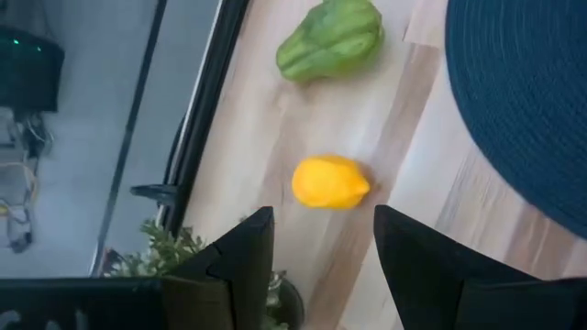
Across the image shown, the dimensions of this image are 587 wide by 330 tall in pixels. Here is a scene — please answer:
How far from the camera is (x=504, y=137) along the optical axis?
23.1 cm

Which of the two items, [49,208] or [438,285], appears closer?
[438,285]

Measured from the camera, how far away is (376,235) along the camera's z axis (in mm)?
104

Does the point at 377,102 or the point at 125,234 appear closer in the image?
the point at 377,102

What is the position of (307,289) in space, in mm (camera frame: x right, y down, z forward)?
(12, 126, 307)

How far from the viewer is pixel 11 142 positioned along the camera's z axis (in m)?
2.457

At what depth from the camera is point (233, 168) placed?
0.352 meters

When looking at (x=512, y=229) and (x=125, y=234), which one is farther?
(x=125, y=234)

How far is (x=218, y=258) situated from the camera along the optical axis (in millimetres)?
66

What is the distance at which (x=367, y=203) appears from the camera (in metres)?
0.280

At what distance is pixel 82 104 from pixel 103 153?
0.433 meters

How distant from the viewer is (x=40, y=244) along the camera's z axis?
7.435ft

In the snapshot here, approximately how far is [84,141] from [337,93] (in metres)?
2.276

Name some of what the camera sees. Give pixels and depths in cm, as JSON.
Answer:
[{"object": "small yellow pepper", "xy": [331, 183], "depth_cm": 25.1}, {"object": "ridged green pepper", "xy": [331, 38], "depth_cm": 24.2}]

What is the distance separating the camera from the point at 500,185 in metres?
0.233

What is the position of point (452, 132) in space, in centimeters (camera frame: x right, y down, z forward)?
(13.2, -3.0, 24.9)

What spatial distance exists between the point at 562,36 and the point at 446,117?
0.094 m

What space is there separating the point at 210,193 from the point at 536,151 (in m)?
0.325
